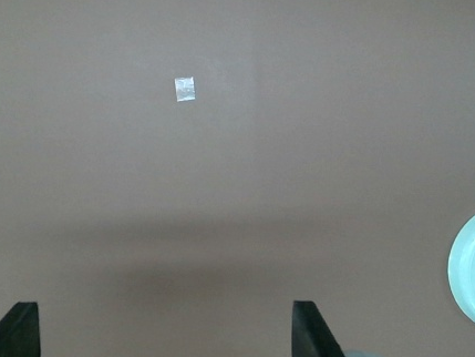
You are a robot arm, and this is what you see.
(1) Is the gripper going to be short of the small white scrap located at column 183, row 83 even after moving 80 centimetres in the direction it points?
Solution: no
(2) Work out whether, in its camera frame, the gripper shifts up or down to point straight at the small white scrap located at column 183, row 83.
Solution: up
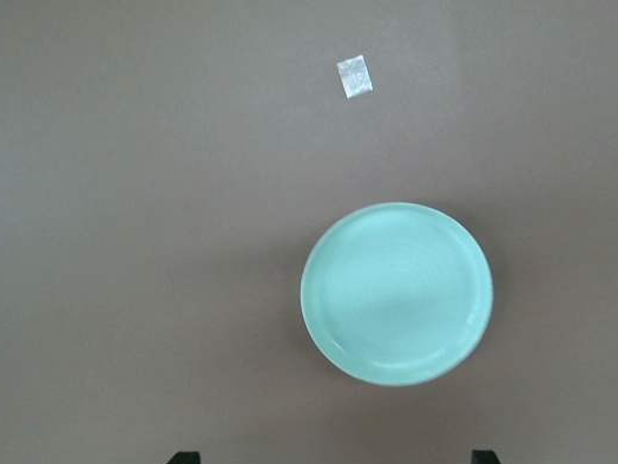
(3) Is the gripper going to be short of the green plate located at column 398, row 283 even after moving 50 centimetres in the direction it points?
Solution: no
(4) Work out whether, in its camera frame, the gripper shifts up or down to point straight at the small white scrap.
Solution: up
